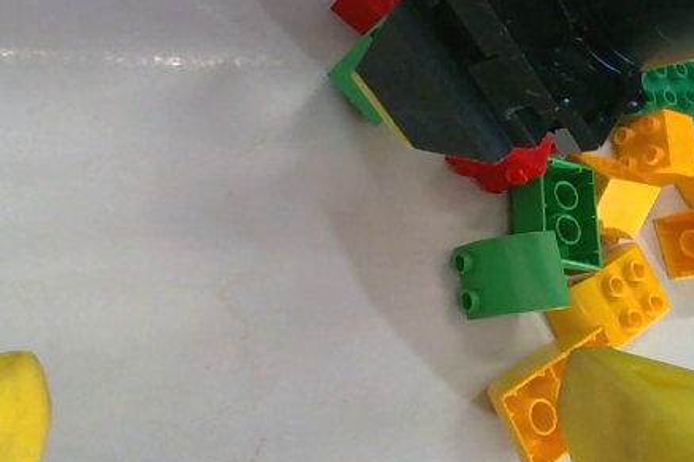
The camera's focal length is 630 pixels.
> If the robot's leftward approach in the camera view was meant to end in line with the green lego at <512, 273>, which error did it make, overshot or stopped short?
overshot
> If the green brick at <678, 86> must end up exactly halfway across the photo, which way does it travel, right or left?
left
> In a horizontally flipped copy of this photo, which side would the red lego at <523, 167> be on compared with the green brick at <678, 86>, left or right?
right
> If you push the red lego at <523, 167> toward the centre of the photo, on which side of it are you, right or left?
right
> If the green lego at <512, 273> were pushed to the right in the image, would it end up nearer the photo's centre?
no
